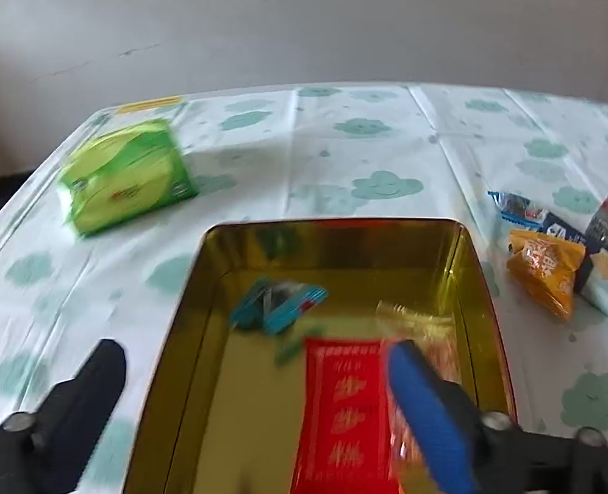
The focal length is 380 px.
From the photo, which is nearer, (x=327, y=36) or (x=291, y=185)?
(x=291, y=185)

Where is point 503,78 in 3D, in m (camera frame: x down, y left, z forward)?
(-0.557, -0.692, 1.051)

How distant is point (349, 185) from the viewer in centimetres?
35.5

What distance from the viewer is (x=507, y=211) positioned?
0.931 ft

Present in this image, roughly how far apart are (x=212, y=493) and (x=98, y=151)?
32.2cm

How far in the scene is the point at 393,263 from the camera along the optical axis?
0.872 ft

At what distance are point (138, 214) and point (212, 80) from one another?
1.005 m

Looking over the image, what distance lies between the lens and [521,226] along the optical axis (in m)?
0.274

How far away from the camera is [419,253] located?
25.7 cm

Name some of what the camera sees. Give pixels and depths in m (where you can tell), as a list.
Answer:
- green box (126, 175): 0.324 m
- orange clear-wrapped snack (434, 338)
- blue packet (278, 302): 0.230 m
- gold tin box (193, 366): 0.211 m
- red packet (343, 433): 0.181 m

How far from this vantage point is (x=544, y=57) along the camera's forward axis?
0.965m

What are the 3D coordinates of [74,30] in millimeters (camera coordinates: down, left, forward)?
(-814, 823, 1028)

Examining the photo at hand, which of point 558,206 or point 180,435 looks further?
point 558,206

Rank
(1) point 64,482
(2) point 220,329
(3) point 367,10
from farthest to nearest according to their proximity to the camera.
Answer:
(3) point 367,10, (2) point 220,329, (1) point 64,482

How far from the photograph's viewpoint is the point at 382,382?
0.201 meters

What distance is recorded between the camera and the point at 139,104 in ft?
1.915

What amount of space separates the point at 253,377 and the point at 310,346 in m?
0.040

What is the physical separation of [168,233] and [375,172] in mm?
209
